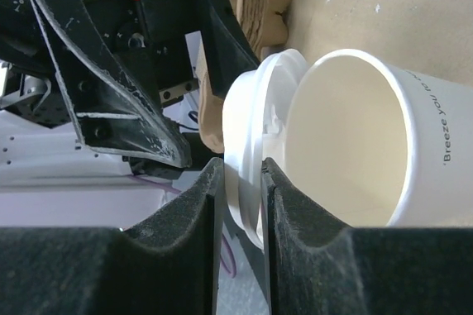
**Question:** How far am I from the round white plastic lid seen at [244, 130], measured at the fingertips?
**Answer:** 16mm

